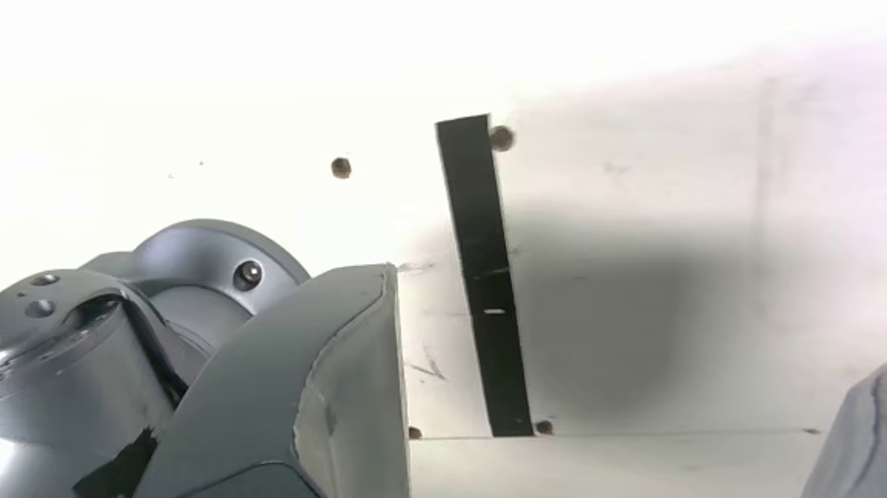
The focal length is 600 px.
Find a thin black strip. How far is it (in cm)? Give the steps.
Position in the image: (488, 274)
Edges: (463, 281), (508, 274)
Size in pixels = √((508 - 463)² + (281 - 274)²) = 46 px
Real size ≈ 1.9 cm
Depth = focal length · real size / size in pixels = 600 · 1.9 / 46 = 24.8 cm
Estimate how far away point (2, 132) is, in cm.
26.6
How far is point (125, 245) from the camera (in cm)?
28.2
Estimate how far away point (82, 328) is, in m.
0.178
